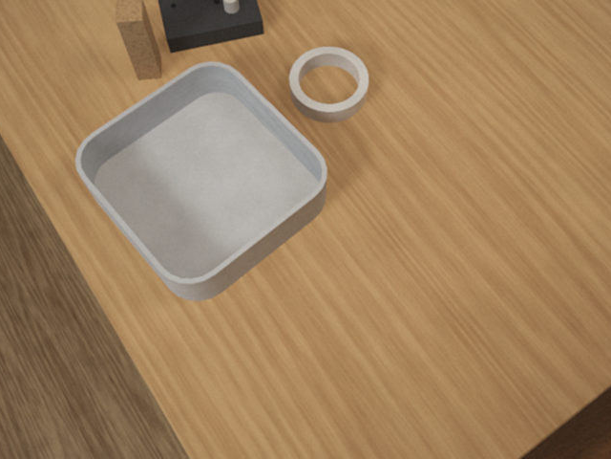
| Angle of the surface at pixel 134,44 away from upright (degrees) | 0 |
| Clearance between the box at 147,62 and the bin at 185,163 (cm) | 5.0 |
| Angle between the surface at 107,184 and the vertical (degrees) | 90 |
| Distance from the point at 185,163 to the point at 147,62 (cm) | 13.8 |
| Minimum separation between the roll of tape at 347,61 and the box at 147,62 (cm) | 16.4 |
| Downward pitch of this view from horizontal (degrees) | 66 |
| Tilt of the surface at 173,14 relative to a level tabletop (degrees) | 0 |
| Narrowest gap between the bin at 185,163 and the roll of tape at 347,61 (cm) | 4.2 |
